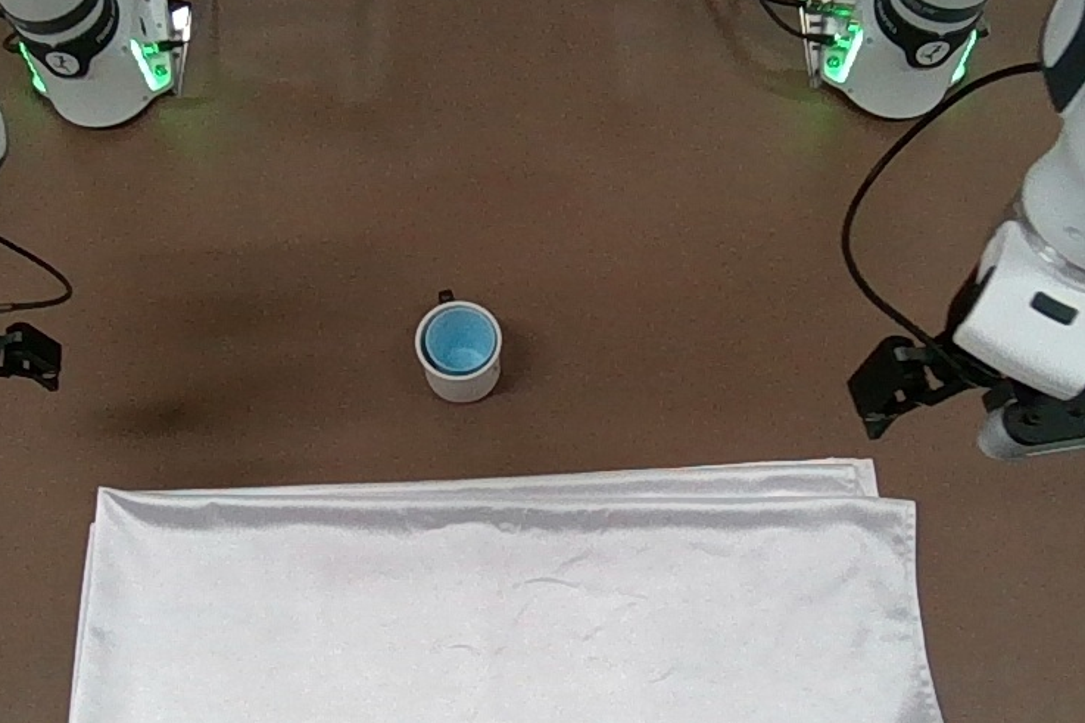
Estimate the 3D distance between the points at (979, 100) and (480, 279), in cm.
69.2
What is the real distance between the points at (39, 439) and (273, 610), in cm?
35.4
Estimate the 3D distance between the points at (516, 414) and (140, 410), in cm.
44.3
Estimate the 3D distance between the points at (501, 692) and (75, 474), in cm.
54.8
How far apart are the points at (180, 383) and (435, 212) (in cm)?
37.7
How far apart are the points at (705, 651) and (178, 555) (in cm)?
58.4
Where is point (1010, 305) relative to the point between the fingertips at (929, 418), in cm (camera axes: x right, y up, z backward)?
-5.2, 5.4, 20.2
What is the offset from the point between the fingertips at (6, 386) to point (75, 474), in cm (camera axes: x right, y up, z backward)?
-2.1, -9.4, -20.3
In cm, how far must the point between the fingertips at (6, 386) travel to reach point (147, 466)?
23.0
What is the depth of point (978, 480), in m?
1.096
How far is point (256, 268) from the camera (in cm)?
120.9
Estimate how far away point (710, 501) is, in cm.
107.2
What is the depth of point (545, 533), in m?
1.067
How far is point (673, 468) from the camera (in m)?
1.098
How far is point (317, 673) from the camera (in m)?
1.029
